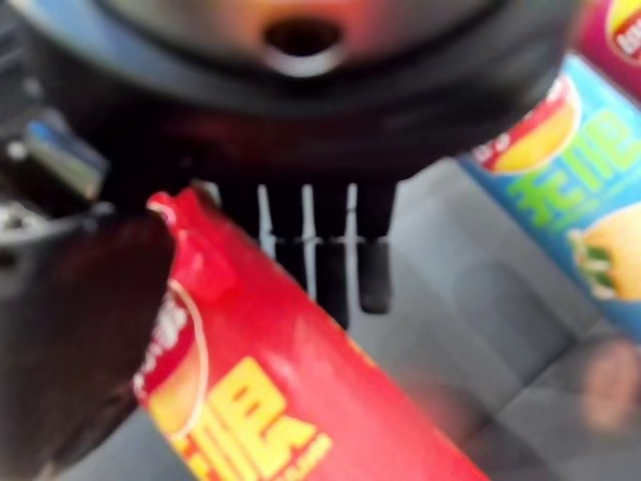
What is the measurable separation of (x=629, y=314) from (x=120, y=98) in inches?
8.13

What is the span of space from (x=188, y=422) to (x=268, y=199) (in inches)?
3.05

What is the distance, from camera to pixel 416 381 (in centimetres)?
25.0

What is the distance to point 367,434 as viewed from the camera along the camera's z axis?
3.20 inches

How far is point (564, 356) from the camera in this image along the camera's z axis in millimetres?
232

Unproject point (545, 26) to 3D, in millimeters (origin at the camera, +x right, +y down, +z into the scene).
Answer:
(33, -32, 43)

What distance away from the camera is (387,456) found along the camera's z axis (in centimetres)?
8.1

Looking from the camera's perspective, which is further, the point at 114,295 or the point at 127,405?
the point at 127,405

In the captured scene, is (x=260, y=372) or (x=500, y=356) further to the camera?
(x=500, y=356)

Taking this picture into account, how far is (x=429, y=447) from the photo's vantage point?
8.8 cm

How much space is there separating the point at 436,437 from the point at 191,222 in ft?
0.33

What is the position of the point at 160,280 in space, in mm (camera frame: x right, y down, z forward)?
(-37, 7, 71)

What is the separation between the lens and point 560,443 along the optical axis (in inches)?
6.42

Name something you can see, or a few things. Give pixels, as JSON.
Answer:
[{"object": "red snack package", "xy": [261, 400]}, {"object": "magenta package", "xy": [615, 29]}, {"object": "blue snack package", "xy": [560, 190]}, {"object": "grey shelf board", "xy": [471, 301]}]

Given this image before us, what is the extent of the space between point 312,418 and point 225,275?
0.05 m

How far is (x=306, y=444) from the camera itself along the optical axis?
3.12 inches

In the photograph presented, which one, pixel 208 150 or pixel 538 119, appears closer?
pixel 208 150

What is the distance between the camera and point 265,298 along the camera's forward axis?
0.298ft
